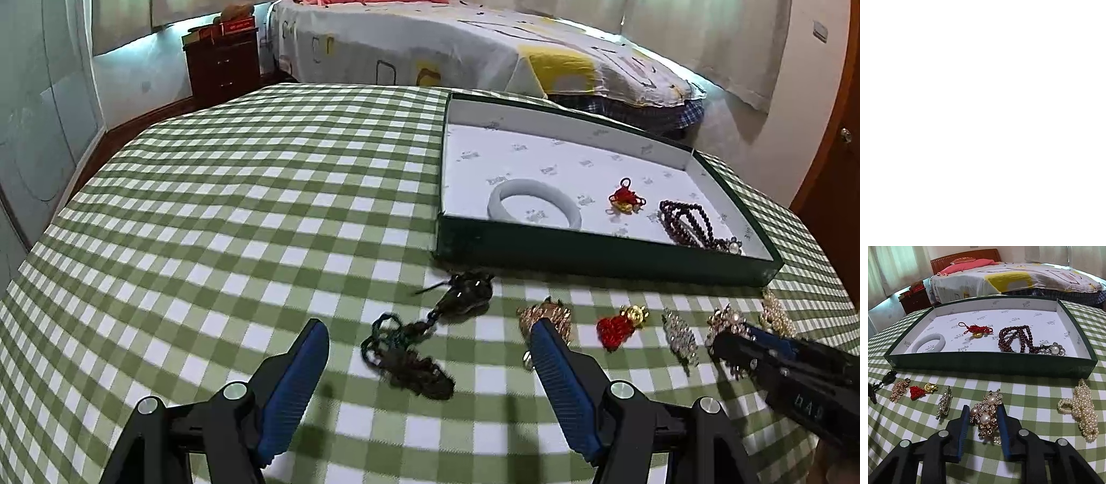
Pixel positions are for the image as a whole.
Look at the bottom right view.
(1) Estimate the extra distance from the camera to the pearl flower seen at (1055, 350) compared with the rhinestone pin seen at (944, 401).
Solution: 2.8 centimetres
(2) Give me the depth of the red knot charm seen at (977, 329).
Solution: 22.2 centimetres
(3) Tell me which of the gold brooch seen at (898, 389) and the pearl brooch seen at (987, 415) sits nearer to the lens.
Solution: the pearl brooch
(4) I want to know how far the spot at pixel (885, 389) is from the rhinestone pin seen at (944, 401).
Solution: 14.2 centimetres
